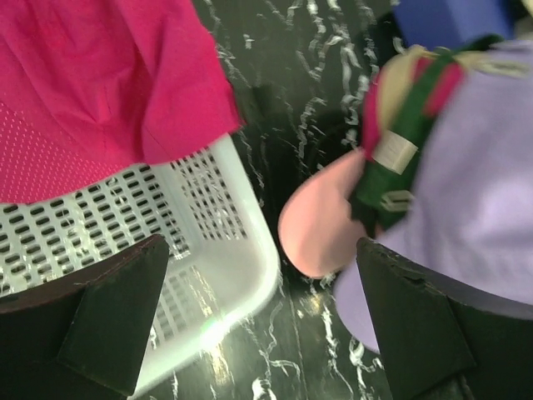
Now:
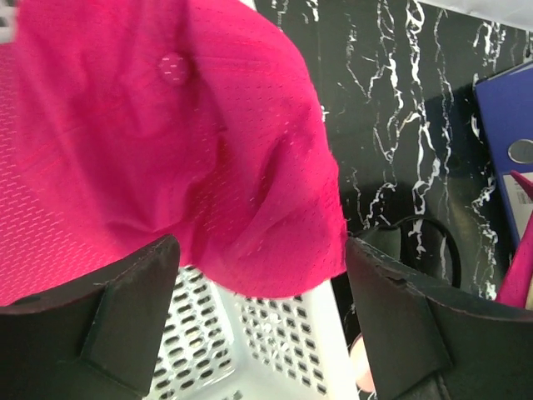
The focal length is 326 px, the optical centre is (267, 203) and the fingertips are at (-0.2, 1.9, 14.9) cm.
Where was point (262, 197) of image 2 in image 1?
[158, 66]
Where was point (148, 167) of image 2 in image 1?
[89, 77]
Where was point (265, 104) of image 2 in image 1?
out of view
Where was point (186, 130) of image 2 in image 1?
[109, 38]
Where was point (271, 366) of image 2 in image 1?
[214, 237]
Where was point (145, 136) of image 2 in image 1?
[79, 50]
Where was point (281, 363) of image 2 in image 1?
[219, 230]
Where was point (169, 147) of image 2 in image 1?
[100, 57]
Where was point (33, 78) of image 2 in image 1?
out of view
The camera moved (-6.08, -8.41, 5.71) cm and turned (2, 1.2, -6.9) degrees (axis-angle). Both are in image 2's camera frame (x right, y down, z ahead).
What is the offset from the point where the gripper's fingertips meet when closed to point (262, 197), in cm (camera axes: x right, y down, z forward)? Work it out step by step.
Match in image 1: (158, 66)
Lens distortion: small
Corrected for the turn = (158, 66) rotated by (-2, -1.2, 6.9) degrees = (169, 66)
Shift in y = 66 - 197 = -131 px
Pixels from centre = 66 - 203 = -137 px
Depth = (focal length * move down - pixels from centre * move ahead) / shift = (326 * (-8.41) - (-137) * 5.71) / (-131) = (-2741.66 - (-782.27)) / (-131) = -1959.39 / (-131) = 15.0 cm
Right of the camera = (x - centre x) * depth / focal length = (262 - 267) * 15.0 / 326 = -0.2 cm
Down from the camera = (y - centre y) * depth / focal length = (197 - 203) * 15.0 / 326 = -0.3 cm
From the fingertips = (right, down, depth) - fingertips = (-0.2, -0.3, 15.0) - (-0.2, 1.9, 14.9) = (0.0, -2.2, 0.1) cm
Between the fingers? no
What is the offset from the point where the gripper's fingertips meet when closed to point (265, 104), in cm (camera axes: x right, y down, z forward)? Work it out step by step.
Match in image 1: out of view, so can't triangulate
Depth by eye ~ 13.1 cm
Right of the camera = (x - centre x) * depth / focal length = (265 - 267) * 13.1 / 326 = -0.1 cm
Down from the camera = (y - centre y) * depth / focal length = (104 - 203) * 13.1 / 326 = -4.0 cm
From the fingertips = (right, down, depth) - fingertips = (-0.1, -4.0, 13.1) - (-0.2, 1.9, 14.9) = (0.1, -5.9, -1.8) cm
Between the fingers? no
